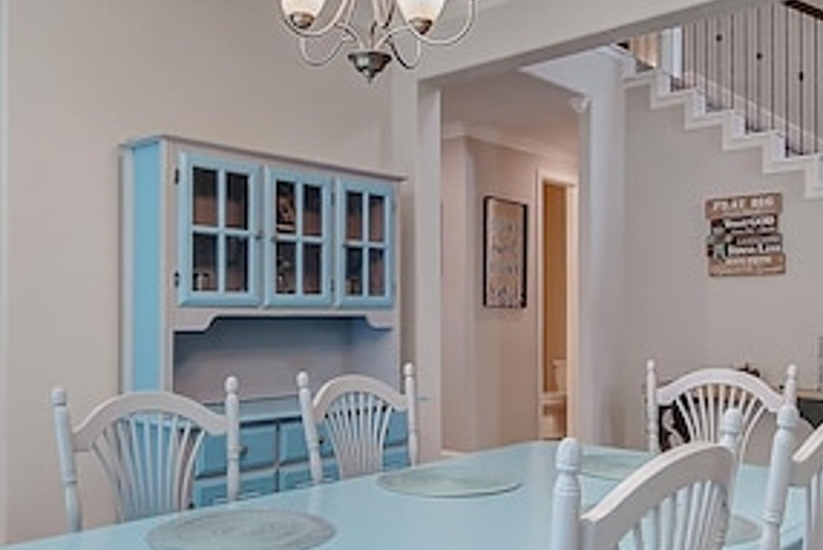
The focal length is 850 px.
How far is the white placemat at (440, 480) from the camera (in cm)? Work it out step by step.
Edge pixels: (377, 480), (520, 481)
True size: about 37.7 cm
Apparent size = sqrt((520 - 377)^2 + (481 - 480)^2) = 143 px
Distance = focal length * true size / apparent size = 850 * 37.7 / 143 = 224.1 cm
